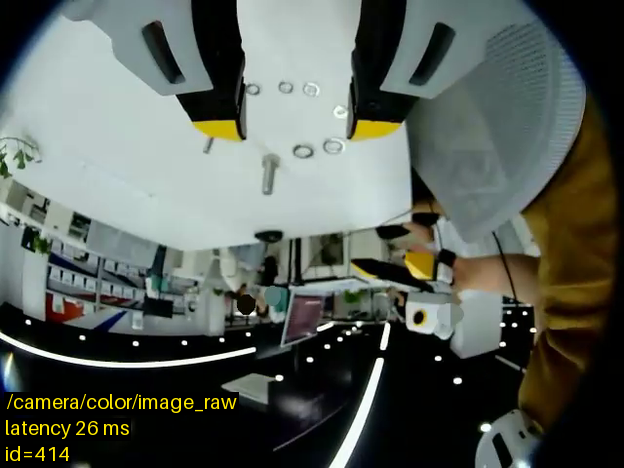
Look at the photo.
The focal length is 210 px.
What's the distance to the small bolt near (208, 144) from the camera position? It's roughly 23 cm from the lens.
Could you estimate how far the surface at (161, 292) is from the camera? The surface at (161, 292) sits about 288 cm away.
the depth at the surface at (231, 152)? About 31 cm from the camera.
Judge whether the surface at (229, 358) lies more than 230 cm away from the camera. Yes.
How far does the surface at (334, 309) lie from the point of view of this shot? Depth: 442 cm.
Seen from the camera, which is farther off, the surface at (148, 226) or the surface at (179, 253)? The surface at (179, 253).
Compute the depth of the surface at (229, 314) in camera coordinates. That's 470 cm.
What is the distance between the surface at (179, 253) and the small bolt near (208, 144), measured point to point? They're about 360 cm apart.
